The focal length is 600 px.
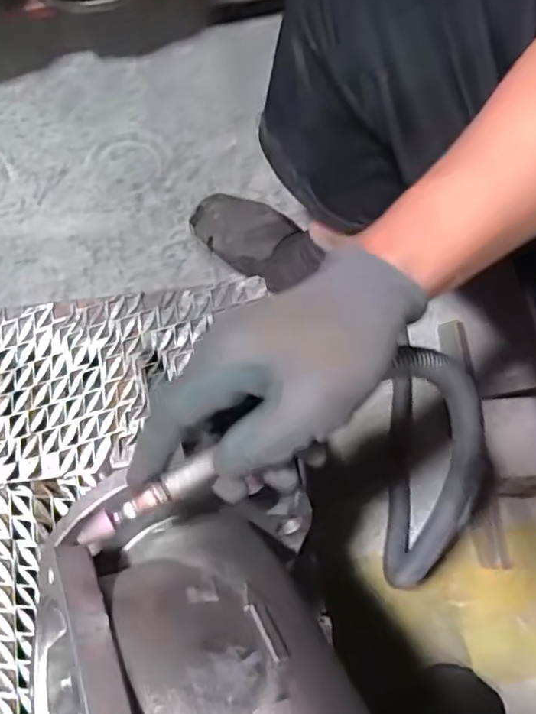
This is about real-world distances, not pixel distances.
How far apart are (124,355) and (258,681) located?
0.322 meters

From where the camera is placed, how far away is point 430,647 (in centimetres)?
70.3

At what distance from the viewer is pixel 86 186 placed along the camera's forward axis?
0.817 meters

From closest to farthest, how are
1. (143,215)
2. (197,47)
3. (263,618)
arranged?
(263,618), (143,215), (197,47)

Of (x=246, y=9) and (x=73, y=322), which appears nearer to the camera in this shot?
(x=73, y=322)

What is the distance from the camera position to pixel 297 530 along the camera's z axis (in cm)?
45.2

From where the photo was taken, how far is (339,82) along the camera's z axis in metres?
0.444

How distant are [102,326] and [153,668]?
1.087 feet

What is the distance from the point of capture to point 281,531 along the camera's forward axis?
17.58 inches

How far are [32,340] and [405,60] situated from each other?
1.246 ft

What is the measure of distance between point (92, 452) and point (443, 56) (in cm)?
40.7

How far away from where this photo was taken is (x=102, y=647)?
279 millimetres

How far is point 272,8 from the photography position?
96.5cm

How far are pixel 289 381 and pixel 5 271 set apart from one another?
23.52 inches

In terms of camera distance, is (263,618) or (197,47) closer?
(263,618)

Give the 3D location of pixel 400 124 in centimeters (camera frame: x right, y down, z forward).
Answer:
(8.8, -16.7, 44.6)

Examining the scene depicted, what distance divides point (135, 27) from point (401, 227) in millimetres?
755

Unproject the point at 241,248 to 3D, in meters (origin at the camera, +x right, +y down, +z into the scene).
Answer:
(-0.042, -0.136, 0.750)

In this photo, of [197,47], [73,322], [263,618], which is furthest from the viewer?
[197,47]

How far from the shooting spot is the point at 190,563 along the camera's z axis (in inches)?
13.84

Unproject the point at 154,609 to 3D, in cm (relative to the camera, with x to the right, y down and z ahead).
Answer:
(-6.3, 13.2, 30.9)

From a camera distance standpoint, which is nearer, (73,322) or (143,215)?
(73,322)

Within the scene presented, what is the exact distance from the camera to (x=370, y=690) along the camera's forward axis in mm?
661
